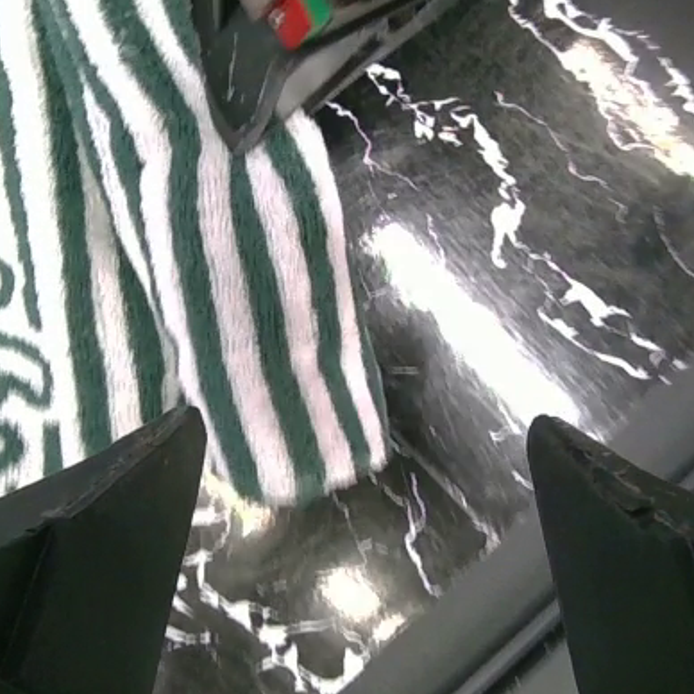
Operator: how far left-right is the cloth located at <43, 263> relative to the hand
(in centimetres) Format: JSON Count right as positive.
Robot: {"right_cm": -9.9}
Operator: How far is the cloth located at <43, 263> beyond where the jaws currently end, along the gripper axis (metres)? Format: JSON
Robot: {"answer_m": 0.073}
